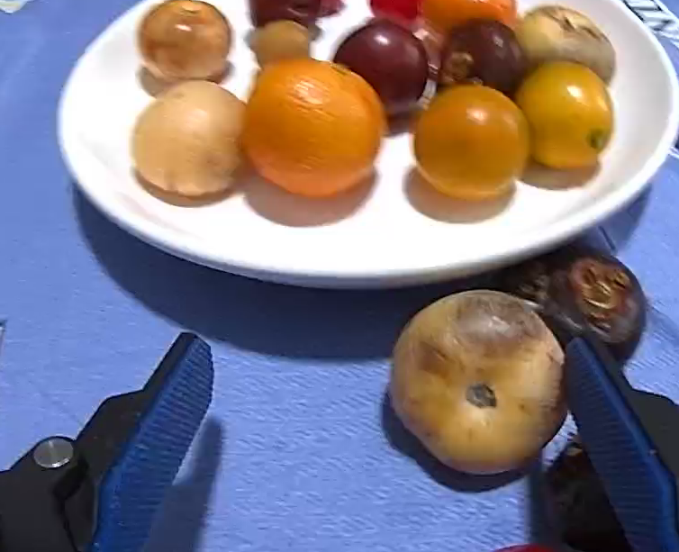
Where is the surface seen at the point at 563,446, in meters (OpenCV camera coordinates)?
(0.059, 0.047, 0.136)

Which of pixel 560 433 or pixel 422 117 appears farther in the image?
pixel 422 117

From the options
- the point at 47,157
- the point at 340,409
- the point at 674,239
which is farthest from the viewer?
the point at 47,157

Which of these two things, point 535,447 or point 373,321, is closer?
point 535,447

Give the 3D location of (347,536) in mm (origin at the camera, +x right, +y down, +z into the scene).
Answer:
(1, 66, 129)

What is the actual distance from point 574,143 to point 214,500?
0.15m

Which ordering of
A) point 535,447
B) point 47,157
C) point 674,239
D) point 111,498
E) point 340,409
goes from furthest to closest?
point 47,157 → point 674,239 → point 340,409 → point 535,447 → point 111,498

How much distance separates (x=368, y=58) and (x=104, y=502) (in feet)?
0.55

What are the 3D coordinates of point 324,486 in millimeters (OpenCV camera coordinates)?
(-5, 55, 137)

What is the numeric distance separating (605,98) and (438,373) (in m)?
0.11

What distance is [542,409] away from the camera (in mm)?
118

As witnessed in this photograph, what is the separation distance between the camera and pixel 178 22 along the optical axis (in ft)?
0.70

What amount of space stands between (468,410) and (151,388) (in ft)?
0.22

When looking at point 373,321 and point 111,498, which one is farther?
point 373,321

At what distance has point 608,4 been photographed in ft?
0.72

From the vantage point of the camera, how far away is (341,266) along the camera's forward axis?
0.436 ft

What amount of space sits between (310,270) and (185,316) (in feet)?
0.20

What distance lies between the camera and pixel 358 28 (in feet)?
0.63

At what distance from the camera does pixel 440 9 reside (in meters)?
0.22

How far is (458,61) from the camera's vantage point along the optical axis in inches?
7.61

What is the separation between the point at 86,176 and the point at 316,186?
7.5 cm

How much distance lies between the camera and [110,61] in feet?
0.73

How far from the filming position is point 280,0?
23.5cm
